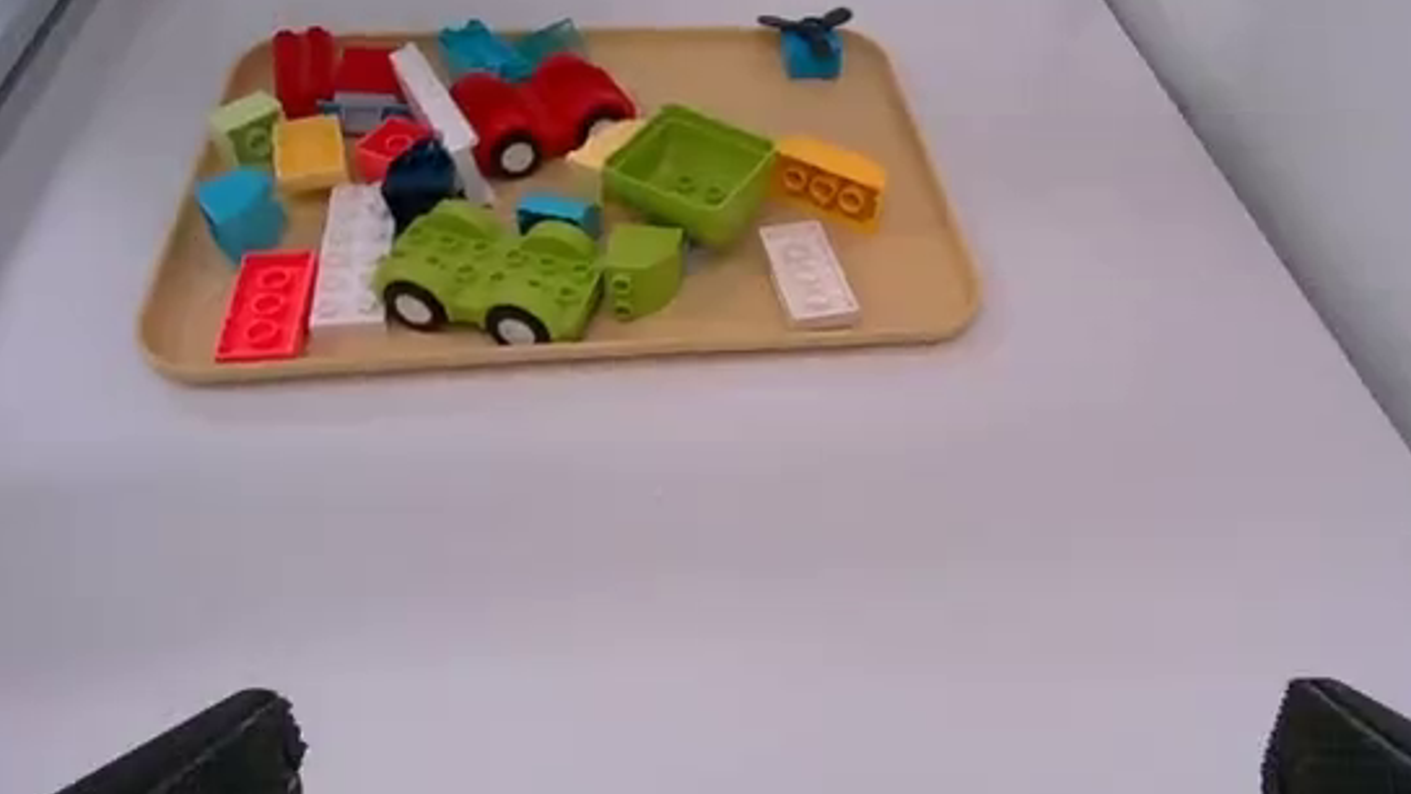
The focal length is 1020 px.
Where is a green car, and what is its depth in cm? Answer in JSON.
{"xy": [491, 278], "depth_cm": 45.1}
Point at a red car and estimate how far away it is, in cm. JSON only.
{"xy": [540, 115], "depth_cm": 53.0}
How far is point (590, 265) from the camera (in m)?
0.457
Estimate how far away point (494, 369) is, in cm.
44.9
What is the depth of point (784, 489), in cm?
41.8
